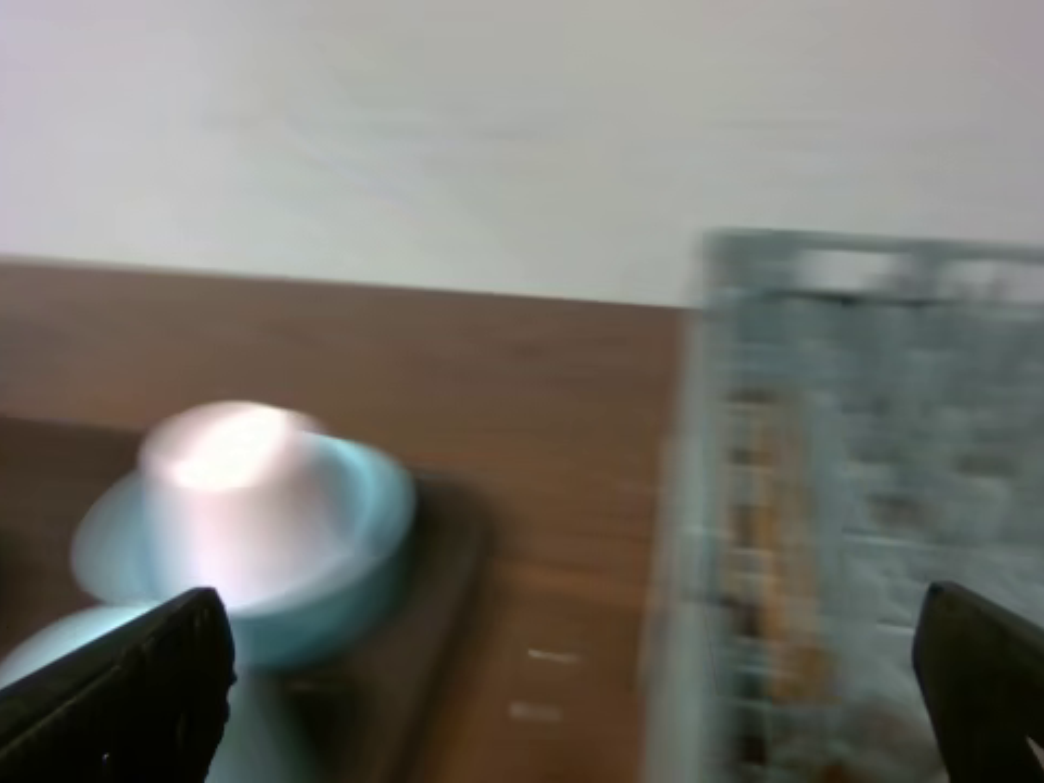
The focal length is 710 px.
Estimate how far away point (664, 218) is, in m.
0.579
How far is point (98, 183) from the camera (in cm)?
67.2
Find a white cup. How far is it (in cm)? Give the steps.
Pixel: (246, 536)
Edges: (227, 403), (258, 603)
Size in the image = sqrt((258 - 227)^2 + (603 - 403)^2) = 202 px
Physical size ≈ 8.2 cm
Distance from the camera = focal length * physical size / size in the image = 710 * 8.2 / 202 = 28.8 cm
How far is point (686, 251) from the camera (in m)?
0.588
